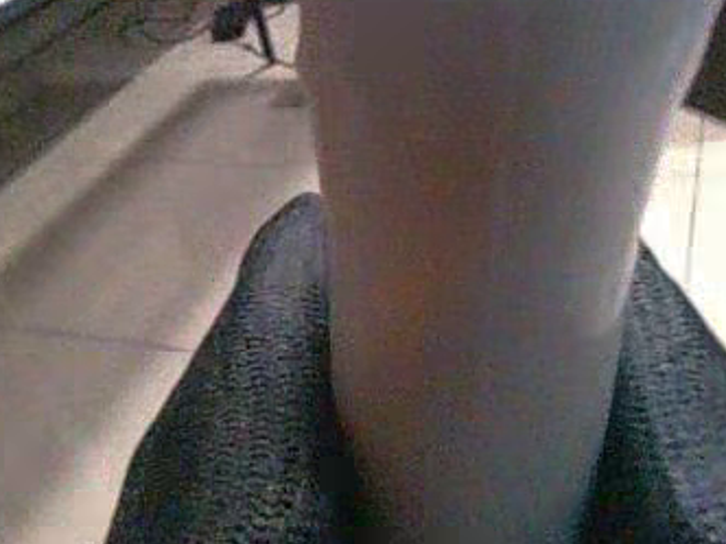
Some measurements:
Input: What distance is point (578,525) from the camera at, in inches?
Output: 2.6 inches
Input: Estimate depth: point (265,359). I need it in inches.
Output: 2.6 inches
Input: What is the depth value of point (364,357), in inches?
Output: 2.3 inches
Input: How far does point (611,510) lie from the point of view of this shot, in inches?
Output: 2.5 inches
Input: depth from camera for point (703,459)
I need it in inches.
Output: 2.3 inches
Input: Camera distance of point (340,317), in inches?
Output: 2.4 inches
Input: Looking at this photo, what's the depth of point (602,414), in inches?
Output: 2.5 inches
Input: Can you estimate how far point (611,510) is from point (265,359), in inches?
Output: 1.0 inches
